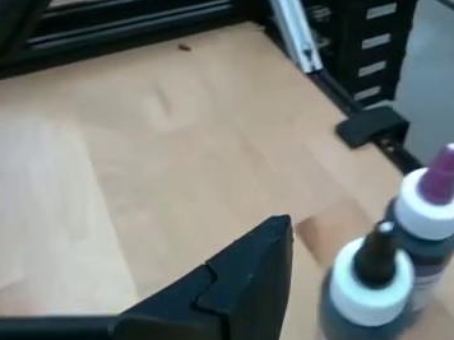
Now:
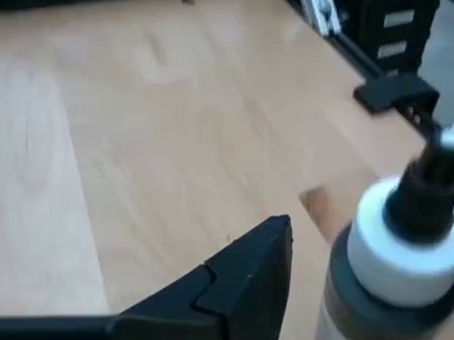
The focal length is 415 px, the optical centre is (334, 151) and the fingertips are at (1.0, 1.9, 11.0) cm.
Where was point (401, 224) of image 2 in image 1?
[362, 275]
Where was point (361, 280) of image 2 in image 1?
[339, 309]
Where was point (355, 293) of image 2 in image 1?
[335, 317]
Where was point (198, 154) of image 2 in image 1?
[207, 196]
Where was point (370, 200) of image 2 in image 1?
[343, 255]
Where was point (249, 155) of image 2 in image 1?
[250, 194]
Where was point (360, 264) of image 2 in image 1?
[337, 299]
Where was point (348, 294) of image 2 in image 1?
[331, 319]
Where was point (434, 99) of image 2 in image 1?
[405, 128]
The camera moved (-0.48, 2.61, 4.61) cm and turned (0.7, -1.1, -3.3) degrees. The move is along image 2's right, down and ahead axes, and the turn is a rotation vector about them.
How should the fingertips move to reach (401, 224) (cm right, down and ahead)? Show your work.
Match in image 1: (362, 275)
Lens distortion: small
With the camera's turn undone = (362, 275) rotated by (-0.7, 1.1, 3.3) degrees = (363, 282)
Parallax in y = 282 − 224 = 58 px
Pixels from centre = 282 − 151 = 131 px
Depth = (focal length × move down − pixels from centre × move ahead) / parallax = (415 × 2.61 − 131 × 4.61) / 58 = (1083.15 − 603.91) / 58 = 479.24 / 58 = 8.3 cm
Right of the camera = (x − centre x) × depth / focal length = (401 − 334) × 8.3 / 415 = 1.3 cm
Down from the camera = (y − centre y) × depth / focal length = (224 − 151) × 8.3 / 415 = 1.5 cm
From the fingertips = (right, down, depth) − fingertips = (1.3, 1.5, 8.3) − (1.0, 1.9, 11.0) = (0.3, -0.4, -2.7) cm
Between the fingers? maybe
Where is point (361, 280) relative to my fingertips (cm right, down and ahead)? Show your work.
Match in image 1: (339, 309)
Lens distortion: small
With the camera's turn undone = (339, 309) rotated by (-0.7, 1.1, 3.3) degrees = (338, 315)
Parallax in y = 315 − 280 = 35 px
Pixels from centre = 315 − 151 = 164 px
Depth = (focal length × move down − pixels from centre × move ahead) / parallax = (415 × 2.61 − 164 × 4.61) / 35 = (1083.15 − 756.04) / 35 = 327.11 / 35 = 9.3 cm
Right of the camera = (x − centre x) × depth / focal length = (361 − 334) × 9.3 / 415 = 0.6 cm
Down from the camera = (y − centre y) × depth / focal length = (280 − 151) × 9.3 / 415 = 2.9 cm
From the fingertips = (right, down, depth) − fingertips = (0.6, 2.9, 9.3) − (1.0, 1.9, 11.0) = (-0.4, 1.0, -1.7) cm
Between the fingers? yes
